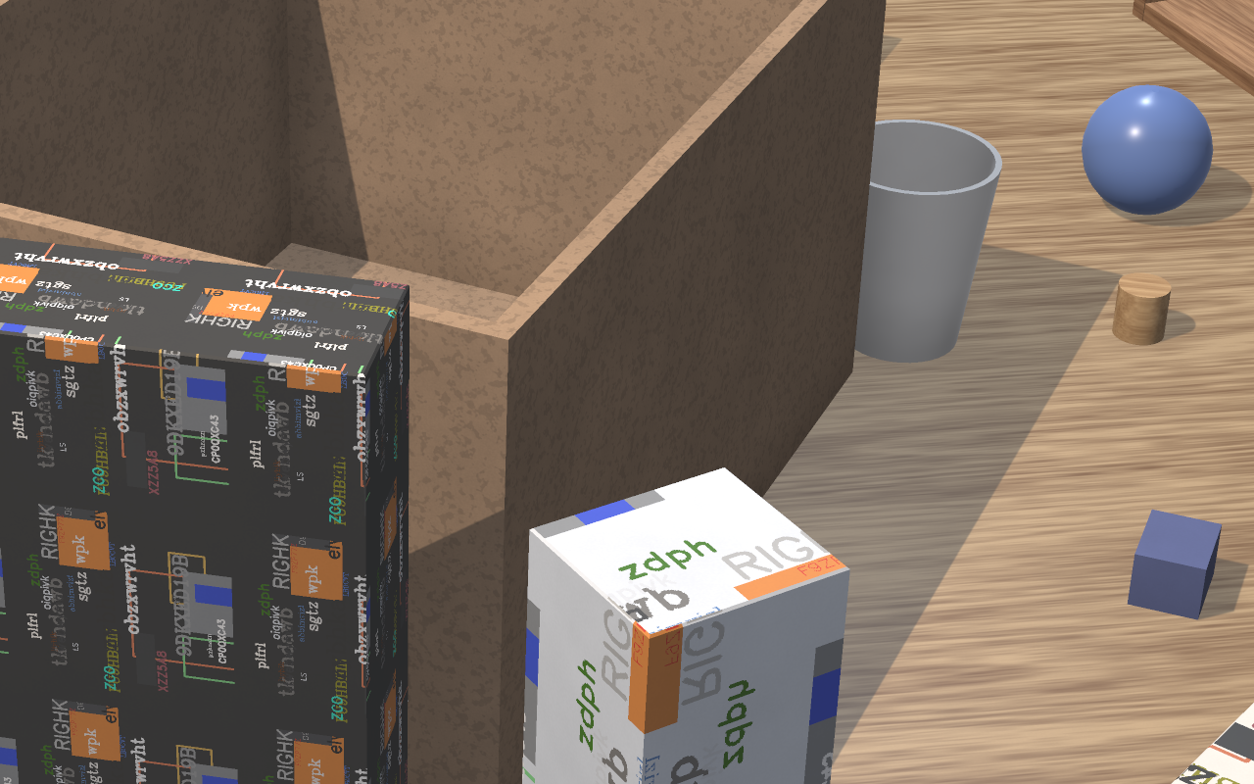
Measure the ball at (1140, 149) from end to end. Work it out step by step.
True size ≈ 6.6 cm
Opposite edges: (1082, 149), (1212, 149)
Size in pixels = 1212 - 1082 = 130 px
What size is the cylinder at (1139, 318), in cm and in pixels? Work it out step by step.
True size ≈ 3.5 cm
Opposite edges: (1136, 344), (1146, 273)
Size in pixels = √((1146 - 1136)² + (344 - 273)²) = 72 px
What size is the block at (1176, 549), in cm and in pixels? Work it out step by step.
True size ≈ 4.3 cm
Opposite edges: (1164, 611), (1184, 516)
Size in pixels = √((1184 - 1164)² + (611 - 516)²) = 97 px
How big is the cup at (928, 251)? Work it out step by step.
True size ≈ 11.4 cm
Opposite edges: (918, 362), (940, 124)
Size in pixels = √((940 - 918)² + (362 - 124)²) = 239 px
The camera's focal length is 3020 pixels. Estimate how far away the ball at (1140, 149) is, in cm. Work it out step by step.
Depth = focal length × true size / size in pixels = 3020 × 6.6 / 130 = 153.3 cm
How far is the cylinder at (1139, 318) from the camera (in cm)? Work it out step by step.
Depth = focal length × true size / size in pixels = 3020 × 3.5 / 72 = 146.8 cm
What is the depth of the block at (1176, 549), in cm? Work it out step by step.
Depth = focal length × true size / size in pixels = 3020 × 4.3 / 97 = 133.9 cm
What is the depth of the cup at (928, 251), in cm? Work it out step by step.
Depth = focal length × true size / size in pixels = 3020 × 11.4 / 239 = 144.1 cm
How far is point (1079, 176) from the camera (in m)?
1.605
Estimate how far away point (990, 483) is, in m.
1.336
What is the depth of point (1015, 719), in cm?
118.6
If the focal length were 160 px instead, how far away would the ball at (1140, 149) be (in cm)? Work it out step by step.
Depth = focal length × true size / size in pixels = 160 × 6.6 / 130 = 8.1 cm
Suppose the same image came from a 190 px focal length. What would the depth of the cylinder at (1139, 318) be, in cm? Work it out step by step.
Depth = focal length × true size / size in pixels = 190 × 3.5 / 72 = 9.2 cm
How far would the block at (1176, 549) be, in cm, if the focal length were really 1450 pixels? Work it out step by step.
Depth = focal length × true size / size in pixels = 1450 × 4.3 / 97 = 64.3 cm
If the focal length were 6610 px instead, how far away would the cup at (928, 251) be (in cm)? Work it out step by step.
Depth = focal length × true size / size in pixels = 6610 × 11.4 / 239 = 315.3 cm
